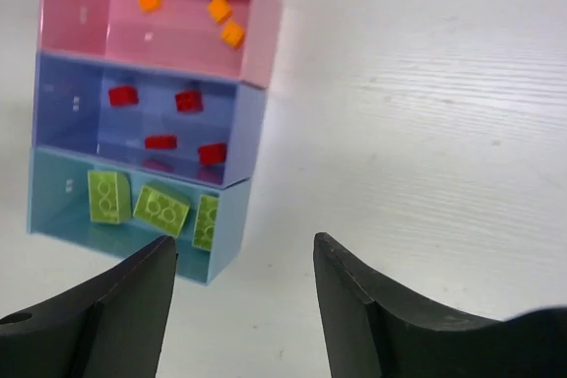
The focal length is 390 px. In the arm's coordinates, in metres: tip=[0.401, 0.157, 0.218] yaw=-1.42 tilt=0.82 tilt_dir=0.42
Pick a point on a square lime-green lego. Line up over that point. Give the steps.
Square lime-green lego: at (209, 203)
Where the gripper would land: (314, 195)
Gap right in the image ≈ -0.085 m
Gap up in the image ≈ -0.006 m
Image right, in the arm's axes = (cos(yaw), sin(yaw)) = (cos(-1.42), sin(-1.42)) = (0.150, -0.989)
Image up, in the arm's axes = (-sin(yaw), cos(yaw)) = (0.989, 0.150)
Move = gap right · image right + gap up · image up = -0.085 · (0.150, -0.989) + (-0.006) · (0.989, 0.150) = (-0.019, 0.083) m
Goal = tip + move = (0.401, 0.157) + (-0.019, 0.083) = (0.382, 0.240) m
Distance to move = √((-0.019)² + 0.083²) = 0.085 m
Lined up before the move (within 0.02 m)? 0.085 ≥ 0.02, so no
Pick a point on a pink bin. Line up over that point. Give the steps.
Pink bin: at (93, 17)
Where the gripper would land: (314, 195)
Gap right in the image ≈ -0.187 m
Gap up in the image ≈ 0.155 m
Image right, in the arm's axes = (cos(yaw), sin(yaw)) = (cos(-1.42), sin(-1.42)) = (0.150, -0.989)
Image up, in the arm's axes = (-sin(yaw), cos(yaw)) = (0.989, 0.150)
Move = gap right · image right + gap up · image up = -0.187 · (0.150, -0.989) + 0.155 · (0.989, 0.150) = (0.125, 0.208) m
Goal = tip + move = (0.401, 0.157) + (0.125, 0.208) = (0.526, 0.365) m
Distance to move = √(0.125² + 0.208²) = 0.243 m
Lined up before the move (within 0.02 m)? 0.243 ≥ 0.02, so no
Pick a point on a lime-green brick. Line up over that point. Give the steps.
Lime-green brick: at (110, 191)
Where the gripper would land: (314, 195)
Gap right in the image ≈ -0.181 m
Gap up in the image ≈ 0.003 m
Image right, in the arm's axes = (cos(yaw), sin(yaw)) = (cos(-1.42), sin(-1.42)) = (0.150, -0.989)
Image up, in the arm's axes = (-sin(yaw), cos(yaw)) = (0.989, 0.150)
Move = gap right · image right + gap up · image up = -0.181 · (0.150, -0.989) + 0.003 · (0.989, 0.150) = (-0.024, 0.179) m
Goal = tip + move = (0.401, 0.157) + (-0.024, 0.179) = (0.377, 0.336) m
Distance to move = √((-0.024)² + 0.179²) = 0.181 m
Lined up before the move (within 0.02 m)? 0.181 ≥ 0.02, so no
